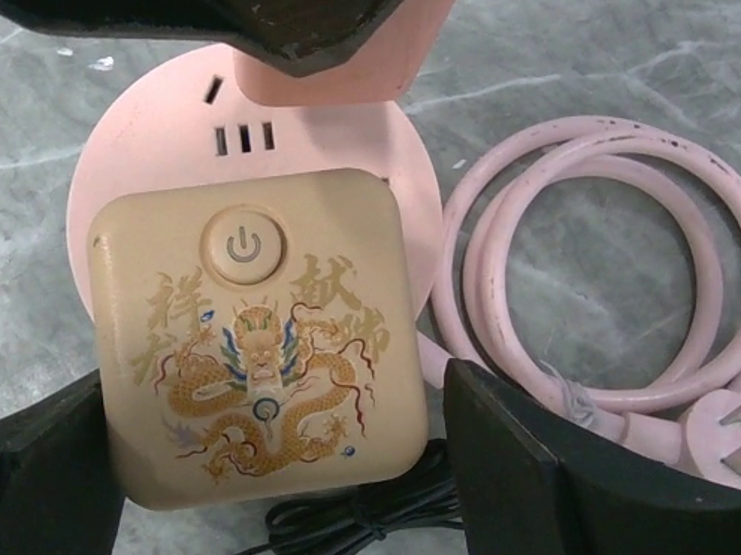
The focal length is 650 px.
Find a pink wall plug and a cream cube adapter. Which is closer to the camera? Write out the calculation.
Pink wall plug: pixel (720, 445), depth ≈ 18.3 cm
Cream cube adapter: pixel (254, 303), depth ≈ 11.1 cm
Comparison: 11.1 < 18.3
Closer to the camera: cream cube adapter
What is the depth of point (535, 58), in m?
0.21
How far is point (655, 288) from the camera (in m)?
0.20
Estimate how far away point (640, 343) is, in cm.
20.3
